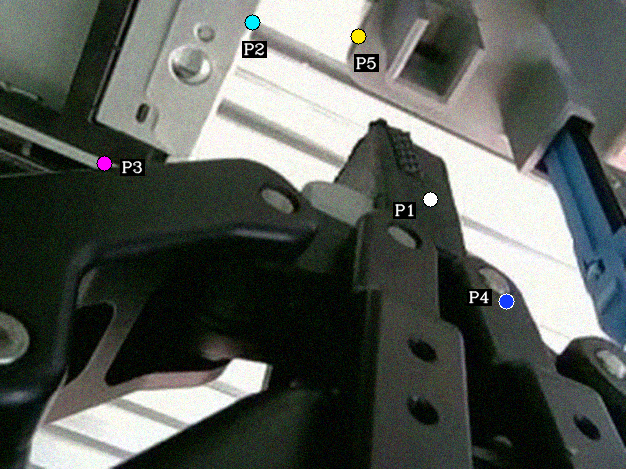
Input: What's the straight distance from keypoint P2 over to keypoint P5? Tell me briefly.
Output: Straight line: 0.180 meters.
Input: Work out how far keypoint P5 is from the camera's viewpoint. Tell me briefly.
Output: Somewhere near 0.362 meters.
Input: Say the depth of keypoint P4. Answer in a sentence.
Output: The depth is 0.122 meters.
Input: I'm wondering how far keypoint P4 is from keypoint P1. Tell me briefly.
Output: About 0.028 meters, straight-line.
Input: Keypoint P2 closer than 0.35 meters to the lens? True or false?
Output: true
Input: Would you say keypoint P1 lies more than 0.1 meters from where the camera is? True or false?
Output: true
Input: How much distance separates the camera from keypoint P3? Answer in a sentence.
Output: The camera is 0.215 meters from keypoint P3.
